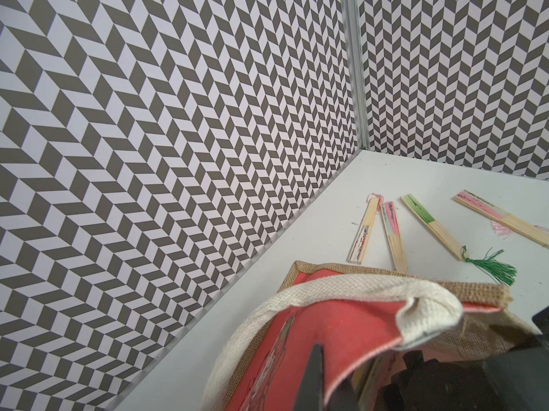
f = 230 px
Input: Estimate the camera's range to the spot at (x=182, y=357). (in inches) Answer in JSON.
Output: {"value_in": 18.7}
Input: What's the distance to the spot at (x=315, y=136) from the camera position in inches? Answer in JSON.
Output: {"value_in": 26.5}
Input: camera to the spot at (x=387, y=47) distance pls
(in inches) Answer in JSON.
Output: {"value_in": 24.2}
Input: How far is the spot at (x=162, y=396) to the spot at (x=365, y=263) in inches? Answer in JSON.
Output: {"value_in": 17.8}
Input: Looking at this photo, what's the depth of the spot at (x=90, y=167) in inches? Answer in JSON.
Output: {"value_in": 14.9}
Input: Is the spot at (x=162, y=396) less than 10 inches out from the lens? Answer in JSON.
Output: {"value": false}
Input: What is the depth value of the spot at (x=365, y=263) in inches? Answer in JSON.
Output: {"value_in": 18.5}
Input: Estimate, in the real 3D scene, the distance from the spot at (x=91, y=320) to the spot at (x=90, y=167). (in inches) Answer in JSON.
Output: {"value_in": 9.2}
